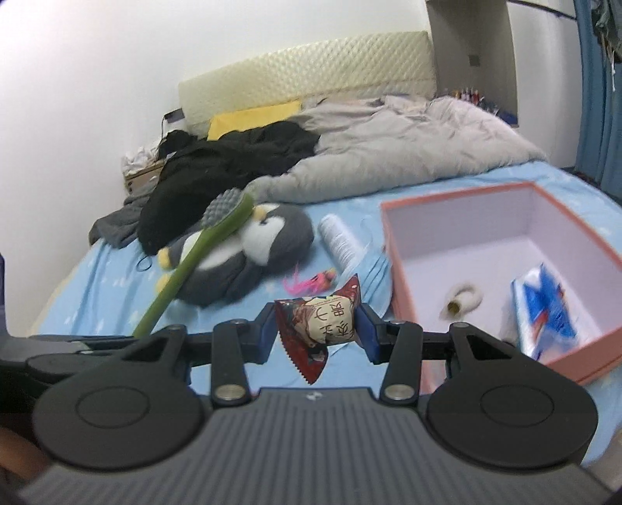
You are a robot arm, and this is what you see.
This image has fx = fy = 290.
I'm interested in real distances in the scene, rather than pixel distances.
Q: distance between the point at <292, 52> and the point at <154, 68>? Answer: 109.7 centimeters
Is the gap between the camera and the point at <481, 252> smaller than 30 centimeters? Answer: no
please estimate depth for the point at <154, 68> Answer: 167.6 centimeters
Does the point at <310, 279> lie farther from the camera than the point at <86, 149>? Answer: no
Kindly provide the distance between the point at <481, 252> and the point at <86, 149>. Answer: 208.6 centimeters
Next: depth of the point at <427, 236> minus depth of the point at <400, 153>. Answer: -22.3 centimeters
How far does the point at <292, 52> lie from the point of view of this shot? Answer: 164.1 centimeters
